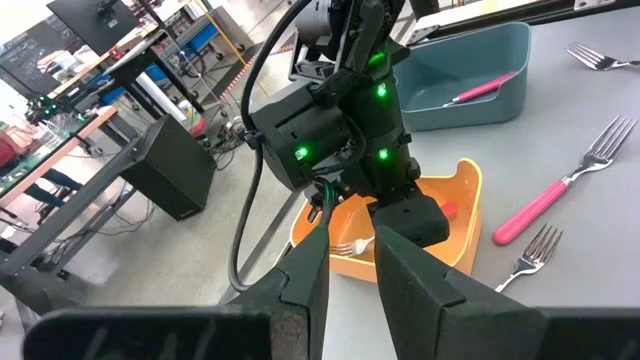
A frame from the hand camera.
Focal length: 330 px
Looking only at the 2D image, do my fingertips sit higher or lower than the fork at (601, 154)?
Lower
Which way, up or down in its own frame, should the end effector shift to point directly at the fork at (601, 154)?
Down
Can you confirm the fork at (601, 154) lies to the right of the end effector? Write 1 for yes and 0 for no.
1
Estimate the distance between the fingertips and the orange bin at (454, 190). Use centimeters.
Approx. 30.5 centimetres
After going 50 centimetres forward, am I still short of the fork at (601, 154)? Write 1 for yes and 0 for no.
0
